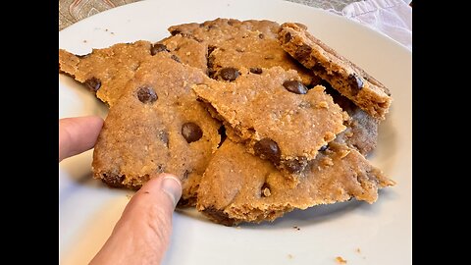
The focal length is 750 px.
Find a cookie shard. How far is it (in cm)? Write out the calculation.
Position in the image: (273, 192)
Opposite edges: (198, 192), (392, 181)
Size in pixels = √((392 - 198)² + (192 - 181)²) = 194 px
Real size ≈ 10.0 cm
Distance = focal length × real size / size in pixels = 750 × 10.0 / 194 = 38.7 cm
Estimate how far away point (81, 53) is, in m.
0.464
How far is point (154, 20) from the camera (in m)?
0.500
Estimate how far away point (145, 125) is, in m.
0.396
